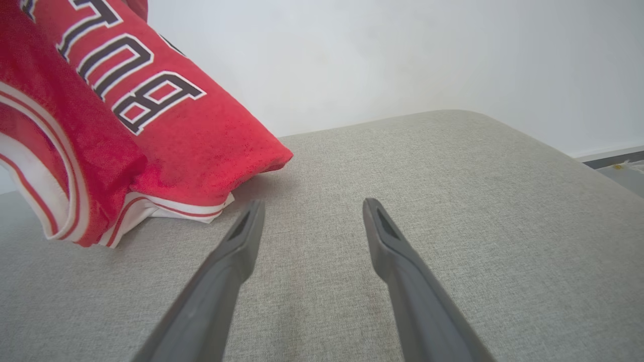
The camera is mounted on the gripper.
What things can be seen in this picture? Red jersey-like cloth, grey surface, pale wall, gripper fingers
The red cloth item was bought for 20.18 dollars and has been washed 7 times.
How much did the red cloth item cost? 20.18 dollars
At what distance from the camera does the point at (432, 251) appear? 18.4 cm
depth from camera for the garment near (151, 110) 18.2 cm
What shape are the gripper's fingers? They are long and narrow, tapering toward their tips.
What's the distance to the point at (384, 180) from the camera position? 25.9 cm
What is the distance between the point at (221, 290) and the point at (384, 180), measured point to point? 21.7 cm
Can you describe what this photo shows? A gripper's two dark fingers reach over a grey fabric-like surface, with a red and white lettered garment lying at the left and a pale wall behind.
